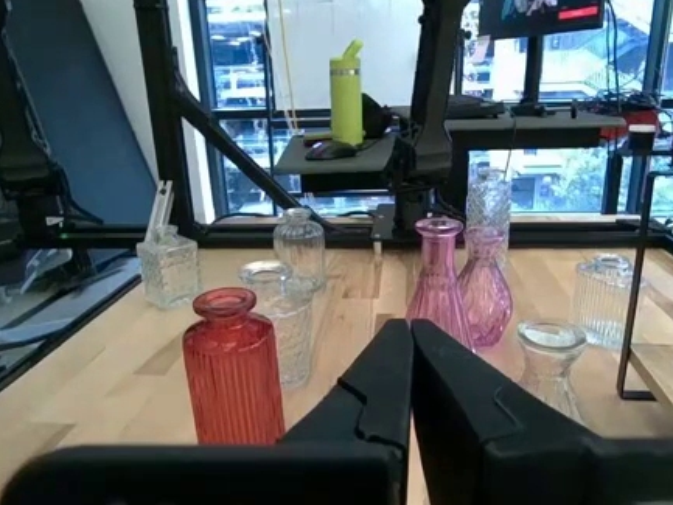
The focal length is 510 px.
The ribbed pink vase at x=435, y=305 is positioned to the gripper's right.
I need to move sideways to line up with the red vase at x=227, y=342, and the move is 8.6 cm to the left.
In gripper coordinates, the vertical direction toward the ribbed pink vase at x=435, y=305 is down.
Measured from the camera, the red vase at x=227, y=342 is 27.4 cm away.
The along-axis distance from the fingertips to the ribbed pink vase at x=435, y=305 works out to 25.0 cm.
